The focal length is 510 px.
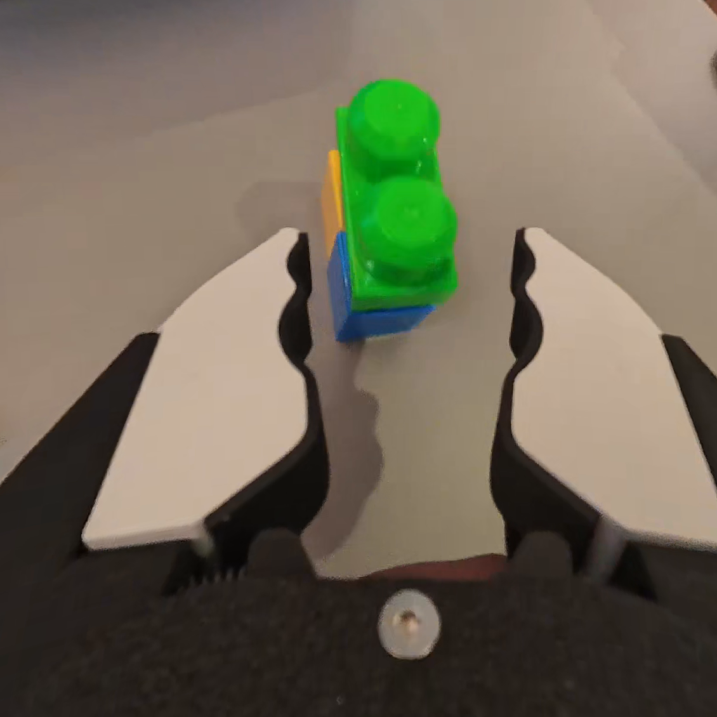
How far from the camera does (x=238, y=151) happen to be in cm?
21.3

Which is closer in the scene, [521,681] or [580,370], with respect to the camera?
[521,681]

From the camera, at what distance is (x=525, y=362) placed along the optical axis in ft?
0.329

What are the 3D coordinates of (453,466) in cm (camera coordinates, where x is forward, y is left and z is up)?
(20.5, -3.9, -3.9)

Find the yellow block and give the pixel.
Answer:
(332,188)

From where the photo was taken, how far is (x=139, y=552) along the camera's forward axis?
0.067m

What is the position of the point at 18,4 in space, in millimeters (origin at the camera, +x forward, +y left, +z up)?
(208, 141, 150)

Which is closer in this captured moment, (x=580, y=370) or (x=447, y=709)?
(x=447, y=709)

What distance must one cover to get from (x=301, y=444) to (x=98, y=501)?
2.5 cm

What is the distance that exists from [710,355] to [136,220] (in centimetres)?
26.1

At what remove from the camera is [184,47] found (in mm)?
216

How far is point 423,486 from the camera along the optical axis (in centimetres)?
20.2

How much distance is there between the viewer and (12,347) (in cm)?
19.0

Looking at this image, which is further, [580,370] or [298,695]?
[580,370]

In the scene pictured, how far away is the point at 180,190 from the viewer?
20.6 cm

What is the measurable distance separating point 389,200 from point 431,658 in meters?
0.103

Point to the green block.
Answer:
(393, 175)

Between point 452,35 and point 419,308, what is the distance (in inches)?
6.74

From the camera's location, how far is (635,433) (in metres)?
0.072

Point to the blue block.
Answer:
[377, 317]
